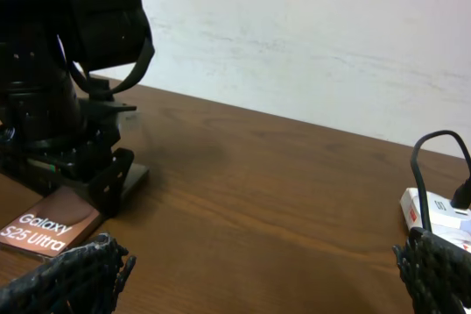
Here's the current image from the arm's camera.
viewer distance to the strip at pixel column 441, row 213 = 11.9 in
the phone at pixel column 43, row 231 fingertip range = 10.7 in
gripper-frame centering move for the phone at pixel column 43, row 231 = Left: 8.1 in, then down: 4.3 in
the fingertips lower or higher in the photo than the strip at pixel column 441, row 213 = Lower
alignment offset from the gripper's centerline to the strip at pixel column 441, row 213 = Right: 7.8 in, then down: 4.4 in
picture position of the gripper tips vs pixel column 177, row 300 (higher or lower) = Higher
